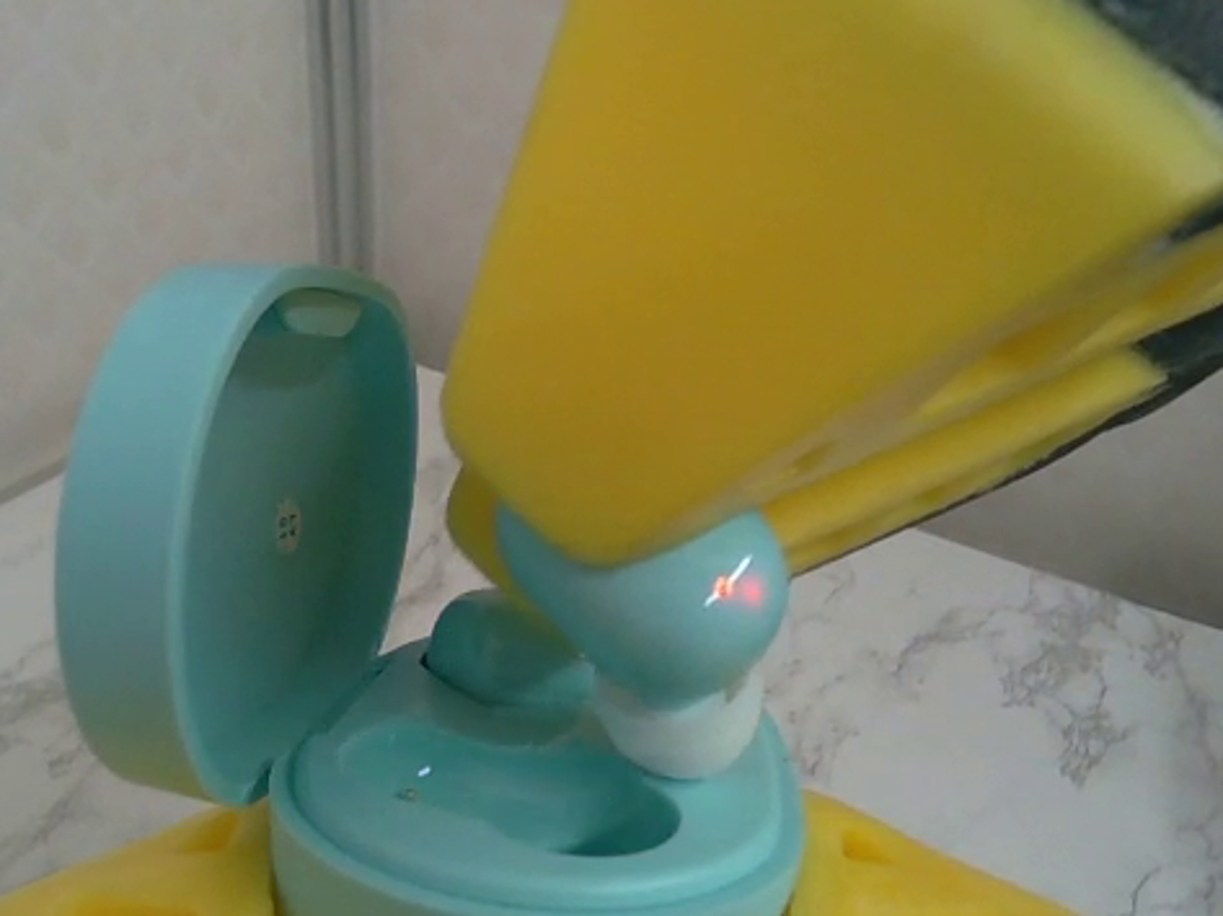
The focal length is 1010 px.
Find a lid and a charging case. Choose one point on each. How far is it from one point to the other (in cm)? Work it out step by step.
Lid: at (210, 539), depth ≈ 7.8 cm
Charging case: at (536, 899), depth ≈ 5.8 cm
Difference in the image plane ≈ 3.3 cm
Depth difference = 7.8 − 5.8 = 2.0 cm
Distance = √(difference in the image plane² + depth difference²) = √(3.3² + 2.0²) = 3.9 cm
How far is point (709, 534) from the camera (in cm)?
6.1
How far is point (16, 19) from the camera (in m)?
0.55
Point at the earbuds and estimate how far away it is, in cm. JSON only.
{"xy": [668, 622], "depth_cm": 6.1}
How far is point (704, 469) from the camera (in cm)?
5.5
